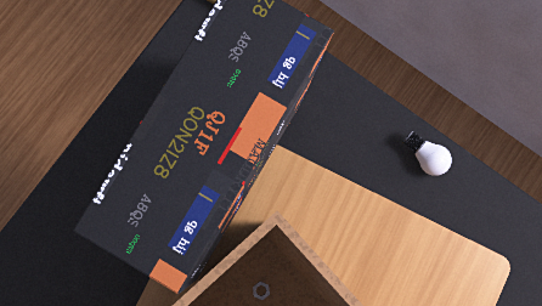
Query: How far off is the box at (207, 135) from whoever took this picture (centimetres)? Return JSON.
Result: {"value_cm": 39.6}
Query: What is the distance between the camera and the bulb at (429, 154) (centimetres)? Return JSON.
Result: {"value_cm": 59.8}
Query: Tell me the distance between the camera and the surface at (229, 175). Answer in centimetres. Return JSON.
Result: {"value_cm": 39.4}
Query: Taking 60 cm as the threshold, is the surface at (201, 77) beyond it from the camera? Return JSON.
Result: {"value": false}
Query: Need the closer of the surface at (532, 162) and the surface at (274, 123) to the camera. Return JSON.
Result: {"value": "surface at (274, 123)"}
